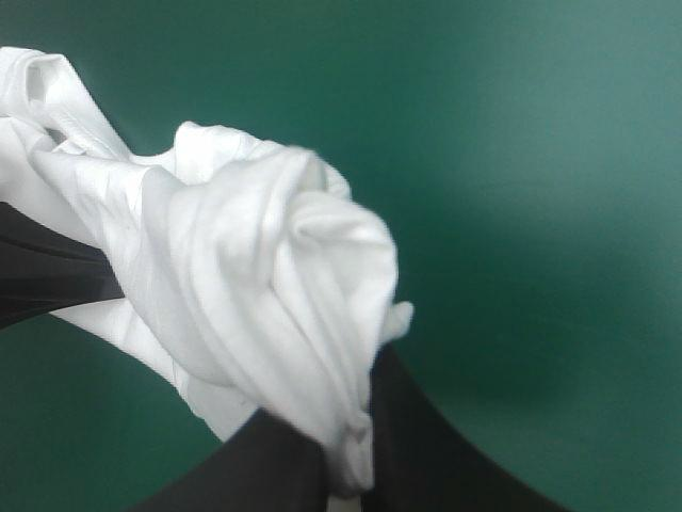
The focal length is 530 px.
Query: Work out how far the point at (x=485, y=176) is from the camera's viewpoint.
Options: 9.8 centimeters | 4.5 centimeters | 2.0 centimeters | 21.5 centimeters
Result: 21.5 centimeters
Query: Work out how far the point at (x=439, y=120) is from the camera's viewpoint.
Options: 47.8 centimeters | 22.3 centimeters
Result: 22.3 centimeters
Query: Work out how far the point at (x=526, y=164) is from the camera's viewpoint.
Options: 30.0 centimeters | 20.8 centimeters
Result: 20.8 centimeters
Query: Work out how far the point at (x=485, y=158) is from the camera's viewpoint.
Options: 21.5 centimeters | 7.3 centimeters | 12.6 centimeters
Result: 21.5 centimeters
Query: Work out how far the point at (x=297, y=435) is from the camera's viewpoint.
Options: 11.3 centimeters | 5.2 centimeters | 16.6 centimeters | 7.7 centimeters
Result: 7.7 centimeters
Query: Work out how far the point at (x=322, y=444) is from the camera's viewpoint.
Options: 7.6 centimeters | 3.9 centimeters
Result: 7.6 centimeters
